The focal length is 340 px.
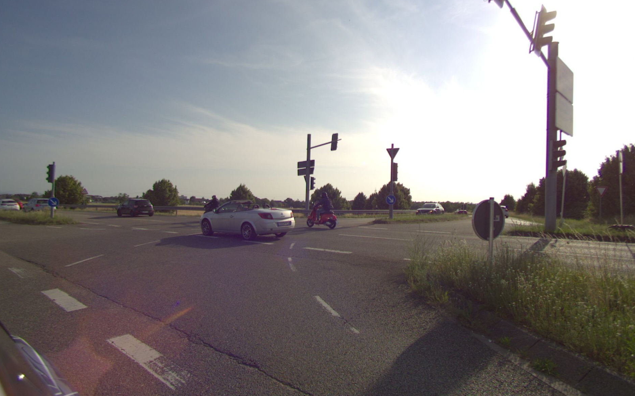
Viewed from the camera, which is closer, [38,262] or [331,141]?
[38,262]

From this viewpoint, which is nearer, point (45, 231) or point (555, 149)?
point (555, 149)

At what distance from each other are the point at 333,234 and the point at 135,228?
1108 centimetres

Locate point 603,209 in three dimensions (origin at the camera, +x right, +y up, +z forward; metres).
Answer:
(28.45, -1.15, 34.13)

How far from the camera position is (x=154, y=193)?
49011 mm

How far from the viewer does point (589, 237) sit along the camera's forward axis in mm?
3777

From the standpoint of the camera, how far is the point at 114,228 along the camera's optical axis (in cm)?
1779

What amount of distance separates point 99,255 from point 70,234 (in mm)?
7574

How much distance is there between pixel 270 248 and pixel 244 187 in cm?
4337

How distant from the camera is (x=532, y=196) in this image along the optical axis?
63.0m

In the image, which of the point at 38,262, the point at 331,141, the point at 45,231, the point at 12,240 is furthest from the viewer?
the point at 331,141

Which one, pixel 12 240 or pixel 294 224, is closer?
pixel 294 224

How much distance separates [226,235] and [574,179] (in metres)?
53.2

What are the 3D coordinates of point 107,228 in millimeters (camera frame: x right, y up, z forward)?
(-11140, -1571, 17763)

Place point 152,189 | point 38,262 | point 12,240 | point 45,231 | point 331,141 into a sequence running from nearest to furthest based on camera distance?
point 38,262
point 12,240
point 45,231
point 331,141
point 152,189

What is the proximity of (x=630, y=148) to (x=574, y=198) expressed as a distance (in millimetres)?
14888

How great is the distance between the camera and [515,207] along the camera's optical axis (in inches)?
2577

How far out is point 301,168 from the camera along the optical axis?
1240 inches

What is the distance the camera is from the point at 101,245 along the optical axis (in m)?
10.8

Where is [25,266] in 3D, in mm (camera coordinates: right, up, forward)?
(-6504, -1496, 7408)

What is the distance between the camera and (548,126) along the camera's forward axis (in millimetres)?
13294

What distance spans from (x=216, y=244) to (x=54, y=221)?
50.3 ft

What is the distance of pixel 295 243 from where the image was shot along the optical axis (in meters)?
11.1
